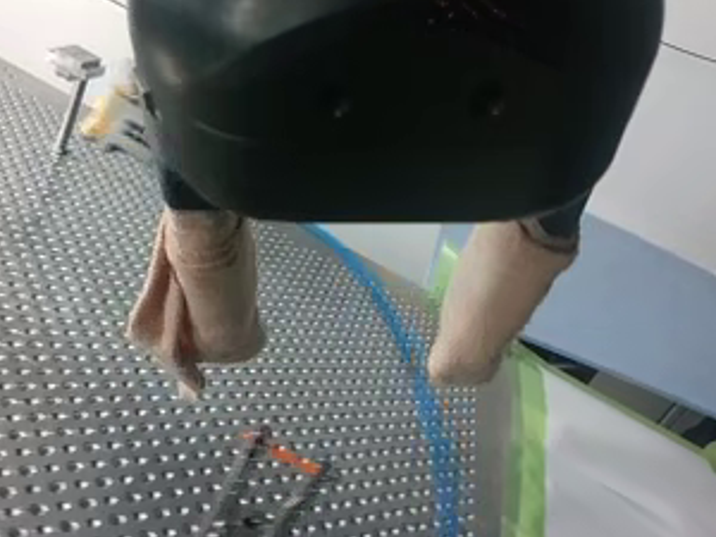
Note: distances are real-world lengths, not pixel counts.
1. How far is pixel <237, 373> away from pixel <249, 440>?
31.9 cm
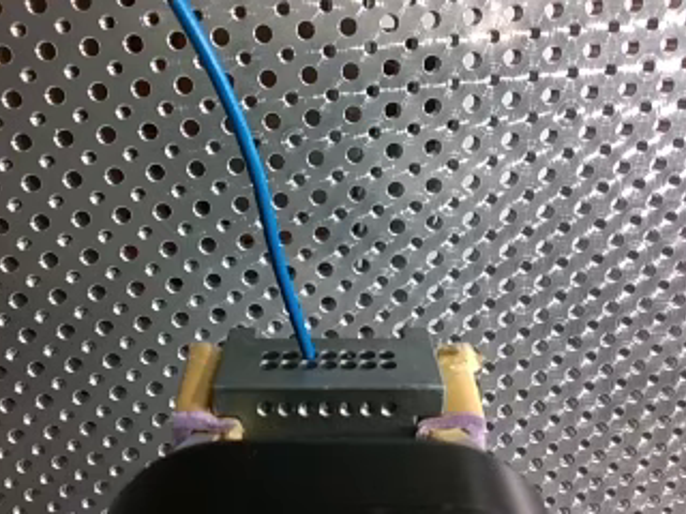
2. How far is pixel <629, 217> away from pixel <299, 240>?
17.9 cm
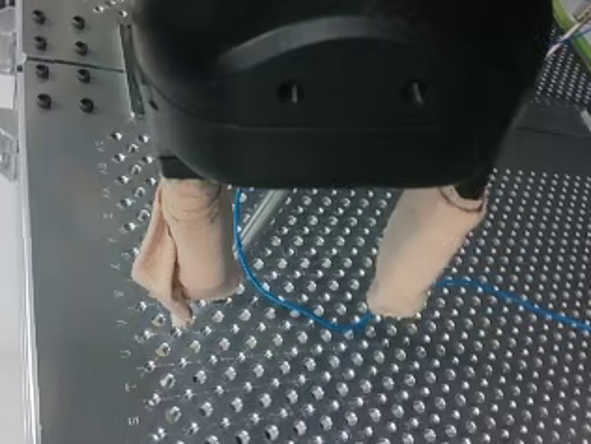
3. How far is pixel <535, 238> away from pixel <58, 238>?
45.8 cm
